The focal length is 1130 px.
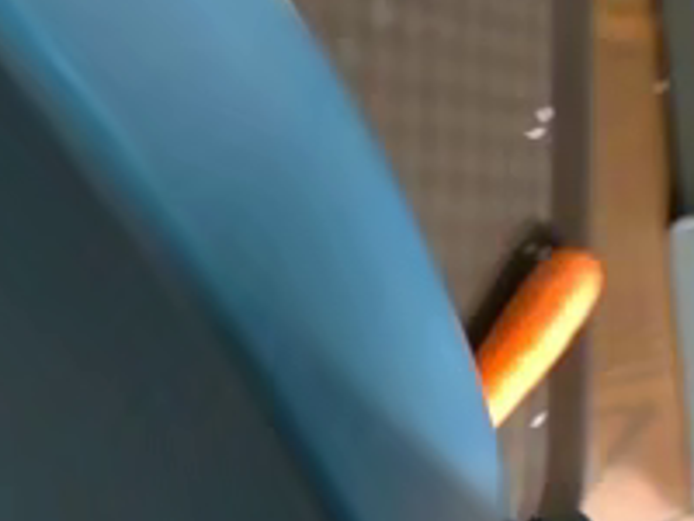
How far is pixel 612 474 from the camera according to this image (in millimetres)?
545

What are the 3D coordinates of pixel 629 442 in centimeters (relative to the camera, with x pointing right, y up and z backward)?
(14.1, -9.0, -55.5)

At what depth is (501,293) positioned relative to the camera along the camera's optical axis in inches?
18.69

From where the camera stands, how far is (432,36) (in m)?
0.443

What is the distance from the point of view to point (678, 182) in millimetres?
584

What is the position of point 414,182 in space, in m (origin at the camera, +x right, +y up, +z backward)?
(0.027, 0.031, -0.437)

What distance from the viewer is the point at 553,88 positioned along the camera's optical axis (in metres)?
0.501

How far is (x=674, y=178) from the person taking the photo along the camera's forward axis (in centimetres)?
58.4

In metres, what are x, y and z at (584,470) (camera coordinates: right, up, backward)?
(0.112, -0.098, -0.526)

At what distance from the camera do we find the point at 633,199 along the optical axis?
1.826 feet

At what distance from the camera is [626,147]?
0.551m

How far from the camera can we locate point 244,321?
6.1 cm

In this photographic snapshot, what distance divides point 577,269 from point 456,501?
16.10 inches
